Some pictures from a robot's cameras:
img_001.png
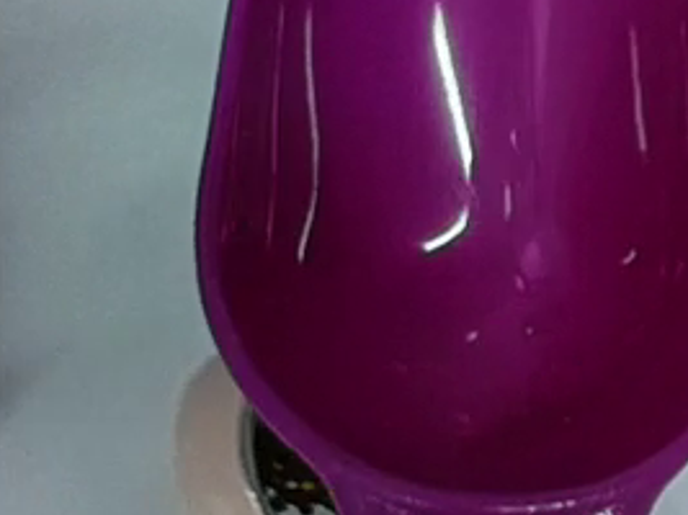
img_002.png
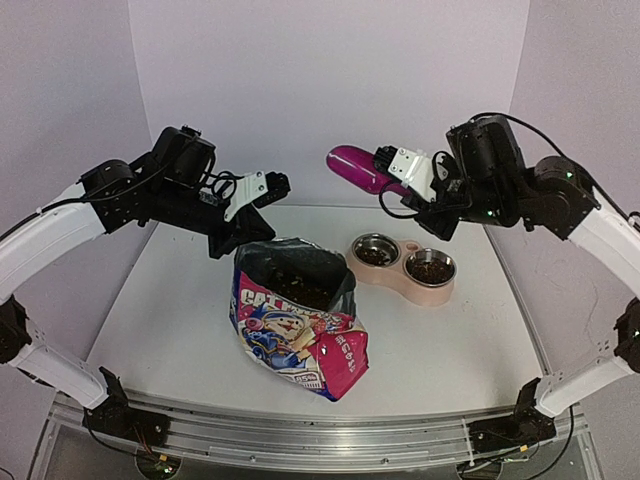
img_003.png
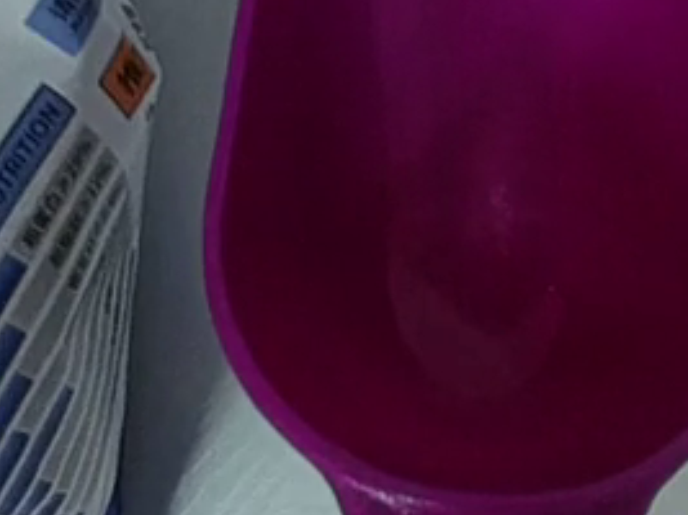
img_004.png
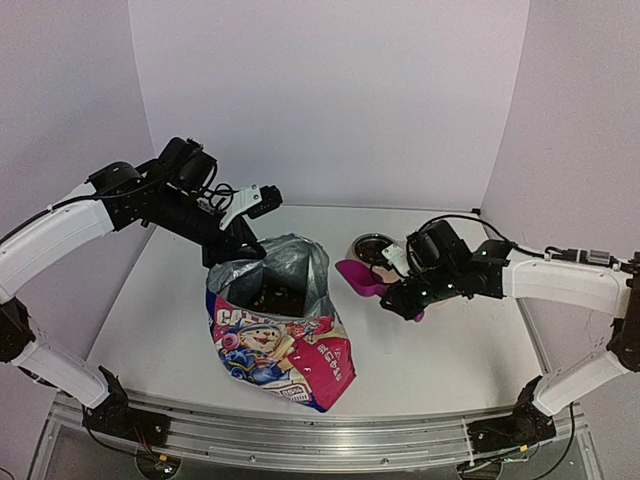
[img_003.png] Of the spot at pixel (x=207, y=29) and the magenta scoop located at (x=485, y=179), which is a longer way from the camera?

spot at pixel (x=207, y=29)

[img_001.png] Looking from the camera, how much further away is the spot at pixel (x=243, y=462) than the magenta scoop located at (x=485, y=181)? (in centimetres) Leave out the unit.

33.5

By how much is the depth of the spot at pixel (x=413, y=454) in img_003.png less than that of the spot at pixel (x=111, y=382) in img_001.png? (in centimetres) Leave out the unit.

40.2

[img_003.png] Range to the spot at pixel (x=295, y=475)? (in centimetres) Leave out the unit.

23.2

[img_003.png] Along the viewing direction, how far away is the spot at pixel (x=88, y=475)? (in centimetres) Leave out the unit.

18.8

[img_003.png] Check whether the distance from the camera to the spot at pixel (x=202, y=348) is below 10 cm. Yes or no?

No

